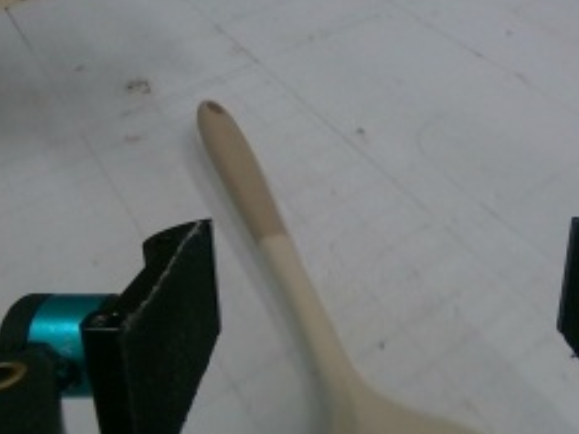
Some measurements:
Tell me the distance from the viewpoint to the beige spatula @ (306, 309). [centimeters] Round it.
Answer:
24 centimeters
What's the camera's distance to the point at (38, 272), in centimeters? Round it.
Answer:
27 centimeters
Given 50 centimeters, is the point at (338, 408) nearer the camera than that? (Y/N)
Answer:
Y
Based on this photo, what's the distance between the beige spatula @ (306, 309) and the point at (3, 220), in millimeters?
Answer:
172 millimeters
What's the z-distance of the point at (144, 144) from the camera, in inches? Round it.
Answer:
13 inches
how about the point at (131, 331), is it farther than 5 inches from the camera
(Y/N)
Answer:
N
